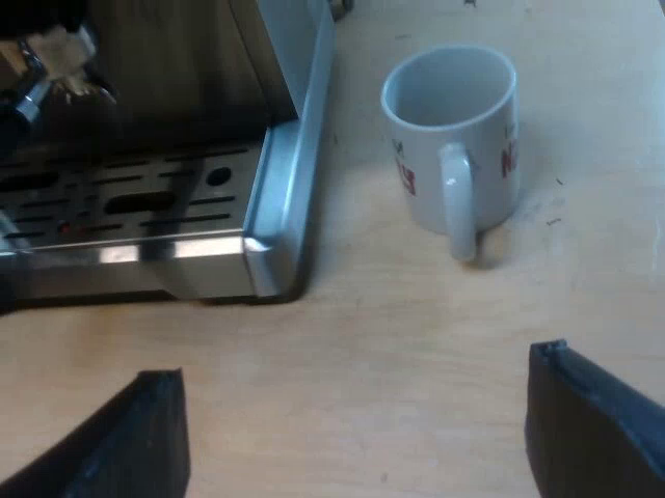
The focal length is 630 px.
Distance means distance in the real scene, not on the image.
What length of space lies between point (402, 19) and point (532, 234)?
300 millimetres

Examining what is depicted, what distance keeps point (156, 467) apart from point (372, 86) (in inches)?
19.76

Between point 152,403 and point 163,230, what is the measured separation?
343 mm

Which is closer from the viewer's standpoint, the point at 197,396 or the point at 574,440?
the point at 574,440

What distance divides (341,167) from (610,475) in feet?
1.427

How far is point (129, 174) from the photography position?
47.1 cm

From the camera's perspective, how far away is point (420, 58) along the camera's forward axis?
1.345 ft

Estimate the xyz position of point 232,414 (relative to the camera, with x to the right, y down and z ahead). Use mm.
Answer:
(-67, 94, 389)

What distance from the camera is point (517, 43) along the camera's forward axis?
1.804ft

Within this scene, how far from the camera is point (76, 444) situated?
8.2 cm

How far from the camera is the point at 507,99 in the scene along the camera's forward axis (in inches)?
14.42

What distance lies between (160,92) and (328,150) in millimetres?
137

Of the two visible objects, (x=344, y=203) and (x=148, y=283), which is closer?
(x=148, y=283)

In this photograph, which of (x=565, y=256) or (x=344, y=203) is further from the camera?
(x=344, y=203)

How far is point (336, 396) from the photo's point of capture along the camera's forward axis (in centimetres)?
38.0

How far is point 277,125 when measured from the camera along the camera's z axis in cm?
47.2

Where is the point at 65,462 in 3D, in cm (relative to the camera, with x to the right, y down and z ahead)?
(-3.3, 2.5, 7.8)

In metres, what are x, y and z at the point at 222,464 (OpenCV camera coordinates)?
(-0.069, 0.118, 0.371)

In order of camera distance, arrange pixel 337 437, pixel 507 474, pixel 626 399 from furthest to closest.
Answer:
1. pixel 337 437
2. pixel 507 474
3. pixel 626 399

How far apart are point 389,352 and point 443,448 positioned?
0.069m

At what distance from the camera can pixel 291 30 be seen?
1.564 feet

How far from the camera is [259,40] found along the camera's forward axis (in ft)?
1.417

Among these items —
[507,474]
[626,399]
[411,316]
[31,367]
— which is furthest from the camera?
[31,367]
